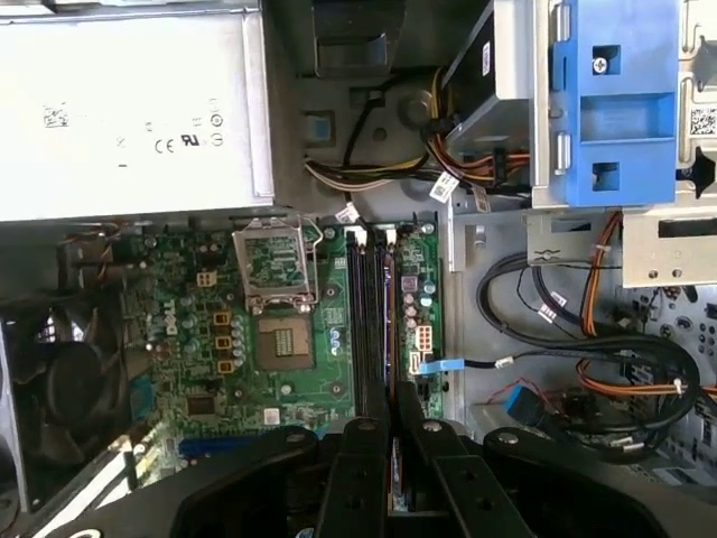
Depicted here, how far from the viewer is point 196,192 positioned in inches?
7.11

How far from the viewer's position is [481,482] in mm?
86

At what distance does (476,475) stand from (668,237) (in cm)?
15.1

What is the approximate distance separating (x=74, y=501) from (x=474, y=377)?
291mm

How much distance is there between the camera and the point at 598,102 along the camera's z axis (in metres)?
0.172

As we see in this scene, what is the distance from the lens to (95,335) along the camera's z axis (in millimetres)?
256

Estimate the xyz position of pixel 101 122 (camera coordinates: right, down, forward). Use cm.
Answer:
(-10.4, -6.1, 17.7)

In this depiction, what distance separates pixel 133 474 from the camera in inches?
13.56

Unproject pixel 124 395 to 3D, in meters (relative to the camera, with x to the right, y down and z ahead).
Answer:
(-0.151, 0.078, 0.283)

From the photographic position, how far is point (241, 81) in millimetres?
176

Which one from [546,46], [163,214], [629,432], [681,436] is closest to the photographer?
[546,46]

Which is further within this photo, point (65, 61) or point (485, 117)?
point (485, 117)

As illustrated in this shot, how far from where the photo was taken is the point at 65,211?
181 millimetres

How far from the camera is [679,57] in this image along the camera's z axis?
175 millimetres

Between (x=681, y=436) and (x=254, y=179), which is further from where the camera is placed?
(x=681, y=436)

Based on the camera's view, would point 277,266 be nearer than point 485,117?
No

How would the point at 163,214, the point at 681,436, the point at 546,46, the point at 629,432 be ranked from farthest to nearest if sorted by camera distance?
the point at 681,436, the point at 629,432, the point at 163,214, the point at 546,46

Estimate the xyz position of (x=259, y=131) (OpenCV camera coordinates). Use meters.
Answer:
(-0.040, -0.057, 0.178)

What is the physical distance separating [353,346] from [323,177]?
0.125 meters

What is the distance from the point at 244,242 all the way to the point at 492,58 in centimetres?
19.6

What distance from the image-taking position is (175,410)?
34.0cm

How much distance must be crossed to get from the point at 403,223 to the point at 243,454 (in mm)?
246

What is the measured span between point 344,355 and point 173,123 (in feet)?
0.692
